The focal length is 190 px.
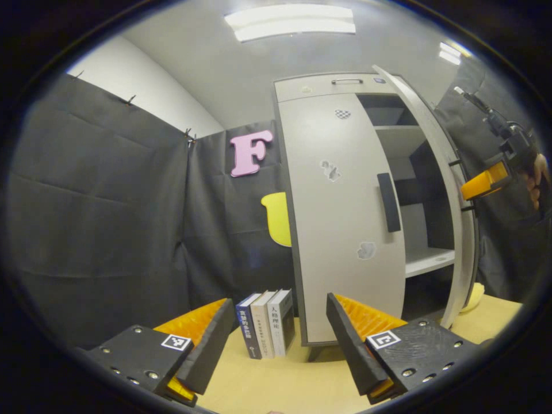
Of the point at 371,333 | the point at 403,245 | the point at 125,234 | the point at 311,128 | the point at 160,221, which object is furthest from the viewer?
the point at 160,221

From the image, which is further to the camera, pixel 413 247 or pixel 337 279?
pixel 413 247

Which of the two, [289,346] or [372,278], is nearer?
[372,278]

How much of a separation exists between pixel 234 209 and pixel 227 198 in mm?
94

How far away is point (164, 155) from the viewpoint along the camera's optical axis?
3.137 feet

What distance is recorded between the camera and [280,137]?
52.0 cm

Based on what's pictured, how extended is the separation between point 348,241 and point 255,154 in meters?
0.920

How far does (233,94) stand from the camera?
189.9cm

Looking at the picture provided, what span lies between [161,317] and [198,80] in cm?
252.3

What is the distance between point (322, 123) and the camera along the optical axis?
0.493m

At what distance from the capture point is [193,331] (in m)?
0.082

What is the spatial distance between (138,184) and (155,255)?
0.416 meters

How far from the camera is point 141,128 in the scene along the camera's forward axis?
761 millimetres

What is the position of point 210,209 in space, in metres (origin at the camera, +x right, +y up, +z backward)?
(-0.398, -0.017, -1.072)

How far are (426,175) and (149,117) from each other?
1520 mm

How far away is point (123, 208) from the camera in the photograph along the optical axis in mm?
636

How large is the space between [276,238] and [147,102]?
1642 mm

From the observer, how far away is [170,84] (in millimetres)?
1316

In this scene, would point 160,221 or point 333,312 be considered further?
point 160,221

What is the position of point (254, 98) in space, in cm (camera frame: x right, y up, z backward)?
(-28.2, 161.9, -200.5)

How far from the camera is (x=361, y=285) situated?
15.31 inches

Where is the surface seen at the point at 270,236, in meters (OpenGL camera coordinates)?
(-0.030, -0.180, -0.990)

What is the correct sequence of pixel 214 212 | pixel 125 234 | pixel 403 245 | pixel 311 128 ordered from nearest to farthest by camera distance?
1. pixel 403 245
2. pixel 311 128
3. pixel 125 234
4. pixel 214 212
